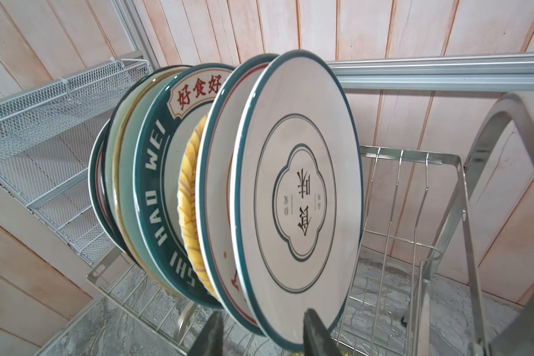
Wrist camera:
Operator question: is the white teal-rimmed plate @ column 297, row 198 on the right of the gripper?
Yes.
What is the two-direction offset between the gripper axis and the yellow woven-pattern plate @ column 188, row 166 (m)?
Left 0.046 m, up 0.035 m.
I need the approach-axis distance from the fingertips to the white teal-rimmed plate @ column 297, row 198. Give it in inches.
3.3 in.
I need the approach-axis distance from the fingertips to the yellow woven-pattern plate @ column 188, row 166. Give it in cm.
8.0 cm.
